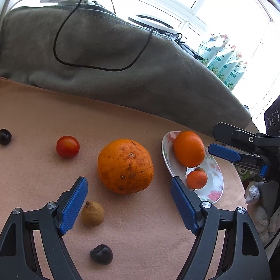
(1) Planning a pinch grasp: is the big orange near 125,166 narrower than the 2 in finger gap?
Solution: No.
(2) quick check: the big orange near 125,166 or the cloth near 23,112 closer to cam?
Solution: Depth-wise, of the big orange near 125,166 and the cloth near 23,112, the nearer is the big orange.
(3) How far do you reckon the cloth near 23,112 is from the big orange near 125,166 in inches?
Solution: As the crow flies, the cloth near 23,112 to the big orange near 125,166 is 8.3 in.
